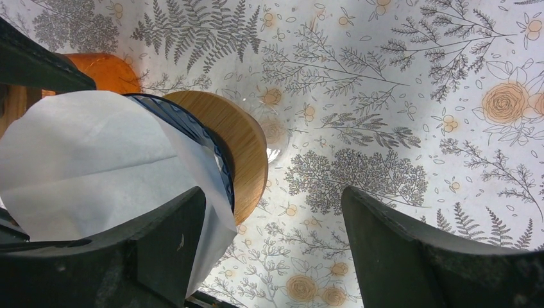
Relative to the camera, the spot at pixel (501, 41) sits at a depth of 0.263 m.
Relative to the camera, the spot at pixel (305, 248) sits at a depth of 0.341 m.
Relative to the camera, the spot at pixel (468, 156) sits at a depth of 0.287 m.
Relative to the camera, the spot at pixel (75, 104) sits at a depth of 0.118 m.
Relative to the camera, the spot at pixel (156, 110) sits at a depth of 0.133 m.
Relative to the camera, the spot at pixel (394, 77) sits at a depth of 0.286 m.
